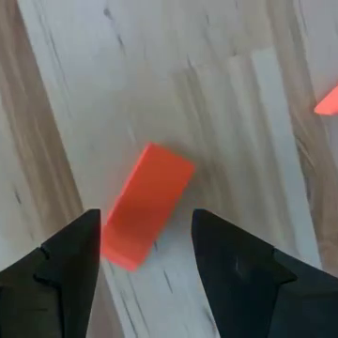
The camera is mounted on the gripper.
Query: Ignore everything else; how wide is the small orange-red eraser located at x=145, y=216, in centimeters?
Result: It measures about 2.1 centimeters.
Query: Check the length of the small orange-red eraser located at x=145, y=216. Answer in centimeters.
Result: close to 5.0 centimeters
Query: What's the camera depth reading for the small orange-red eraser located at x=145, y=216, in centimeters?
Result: Roughly 11.9 centimeters from the viewpoint.
